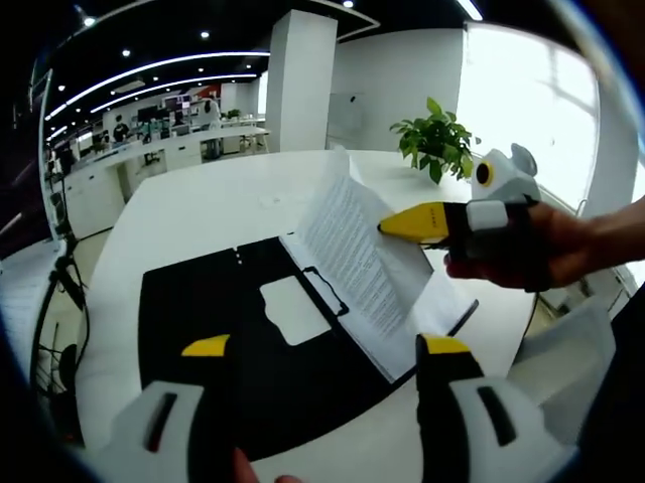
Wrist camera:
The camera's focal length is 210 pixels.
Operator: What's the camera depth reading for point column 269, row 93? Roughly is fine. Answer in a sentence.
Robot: I'd say 242 cm.
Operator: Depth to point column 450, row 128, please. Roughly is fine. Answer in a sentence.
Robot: Its depth is about 69 cm.
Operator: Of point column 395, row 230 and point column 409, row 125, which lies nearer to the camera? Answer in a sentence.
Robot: Point column 395, row 230 is the nearer one.
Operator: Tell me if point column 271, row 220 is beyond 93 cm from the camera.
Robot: no
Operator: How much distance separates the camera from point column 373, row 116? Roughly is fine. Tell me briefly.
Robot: Roughly 266 cm from the viewpoint.
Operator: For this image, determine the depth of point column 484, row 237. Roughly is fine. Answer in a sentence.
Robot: I'd say 12 cm.
